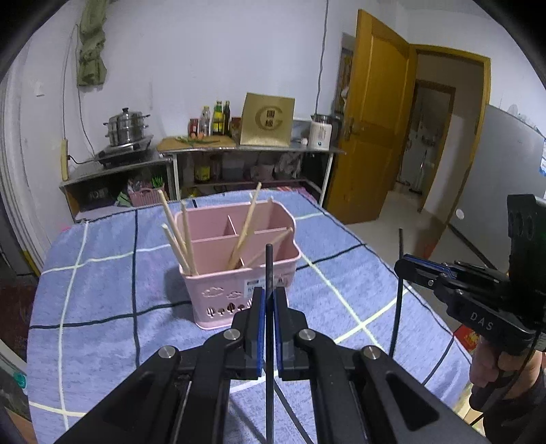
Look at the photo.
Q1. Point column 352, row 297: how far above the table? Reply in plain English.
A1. Its height is 0 mm.

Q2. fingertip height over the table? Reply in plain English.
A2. The drop is 168 mm.

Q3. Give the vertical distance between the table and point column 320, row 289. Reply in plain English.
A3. It's 0 mm up.

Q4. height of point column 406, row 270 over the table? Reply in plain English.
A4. It's 172 mm up.

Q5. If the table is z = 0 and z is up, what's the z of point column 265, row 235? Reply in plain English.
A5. It's 110 mm up.

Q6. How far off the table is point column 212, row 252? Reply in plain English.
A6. Its height is 98 mm.

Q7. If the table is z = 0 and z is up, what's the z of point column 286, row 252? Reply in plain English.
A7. It's 88 mm up.

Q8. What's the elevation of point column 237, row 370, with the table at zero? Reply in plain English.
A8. It's 196 mm up.

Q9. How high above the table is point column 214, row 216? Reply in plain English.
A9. Its height is 119 mm.

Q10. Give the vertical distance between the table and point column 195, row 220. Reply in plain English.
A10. It's 118 mm up.

